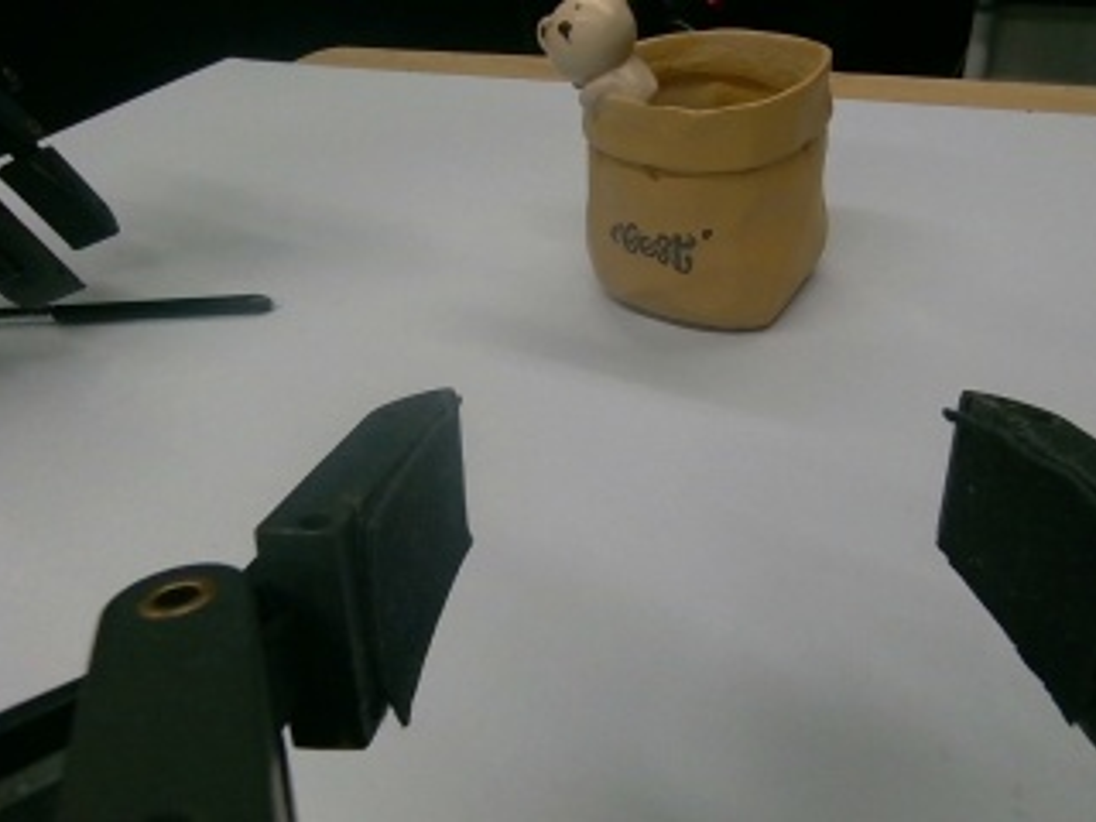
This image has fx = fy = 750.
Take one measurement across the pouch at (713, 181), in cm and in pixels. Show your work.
True span: about 7.5 cm
Opposite edges: (590, 181), (823, 181)
Span in the image = 823 - 590 = 233 px
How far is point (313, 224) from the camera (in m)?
0.360
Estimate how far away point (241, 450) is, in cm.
24.2
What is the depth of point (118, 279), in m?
0.341
